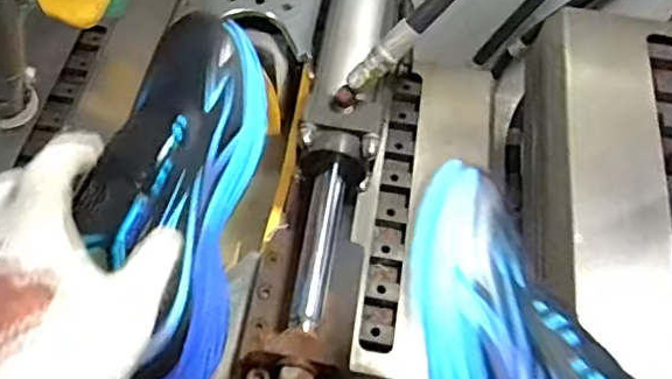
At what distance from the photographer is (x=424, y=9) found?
0.530 metres

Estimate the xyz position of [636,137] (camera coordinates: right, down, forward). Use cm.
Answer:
(24.1, -4.3, 57.1)

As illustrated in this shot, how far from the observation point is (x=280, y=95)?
75.6 centimetres

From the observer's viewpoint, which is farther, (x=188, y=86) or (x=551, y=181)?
(x=551, y=181)

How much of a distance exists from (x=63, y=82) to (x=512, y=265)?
0.530 meters

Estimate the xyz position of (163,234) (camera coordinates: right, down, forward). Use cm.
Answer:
(-10.2, 2.7, 38.2)

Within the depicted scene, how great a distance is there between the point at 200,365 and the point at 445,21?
74.4cm

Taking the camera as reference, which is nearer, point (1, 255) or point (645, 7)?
point (1, 255)

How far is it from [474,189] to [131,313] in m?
0.196

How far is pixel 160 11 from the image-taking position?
0.722m

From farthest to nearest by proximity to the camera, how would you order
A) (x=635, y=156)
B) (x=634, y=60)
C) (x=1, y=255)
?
(x=634, y=60)
(x=635, y=156)
(x=1, y=255)

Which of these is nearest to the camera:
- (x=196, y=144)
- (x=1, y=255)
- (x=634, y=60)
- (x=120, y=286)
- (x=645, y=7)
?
(x=1, y=255)

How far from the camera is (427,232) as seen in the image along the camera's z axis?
0.347 m

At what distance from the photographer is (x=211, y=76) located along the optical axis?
42.2 centimetres

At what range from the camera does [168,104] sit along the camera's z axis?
41.1cm

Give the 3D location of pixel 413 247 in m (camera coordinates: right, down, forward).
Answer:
(0.039, 0.030, 0.345)

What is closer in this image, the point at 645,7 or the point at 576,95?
the point at 576,95

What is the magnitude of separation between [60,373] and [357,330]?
0.969 feet

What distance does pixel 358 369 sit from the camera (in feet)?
1.821

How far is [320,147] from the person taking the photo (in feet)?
1.801

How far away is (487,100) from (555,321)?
40.3 centimetres

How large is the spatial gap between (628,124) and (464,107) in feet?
0.570

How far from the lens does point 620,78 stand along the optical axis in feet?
2.012
